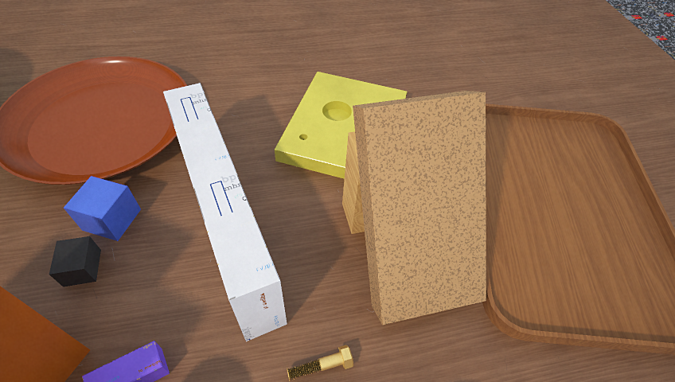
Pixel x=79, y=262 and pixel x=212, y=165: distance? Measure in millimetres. ~144 millimeters
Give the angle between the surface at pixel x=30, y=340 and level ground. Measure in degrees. ~90°
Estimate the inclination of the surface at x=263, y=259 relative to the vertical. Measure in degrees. ~90°
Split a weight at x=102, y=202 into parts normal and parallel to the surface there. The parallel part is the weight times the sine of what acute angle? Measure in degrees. ~0°
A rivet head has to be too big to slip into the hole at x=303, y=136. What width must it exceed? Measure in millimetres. ~9 millimeters
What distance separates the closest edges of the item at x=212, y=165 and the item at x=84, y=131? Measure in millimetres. ~5 millimeters
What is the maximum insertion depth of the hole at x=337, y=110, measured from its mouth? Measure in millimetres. ~13 millimeters
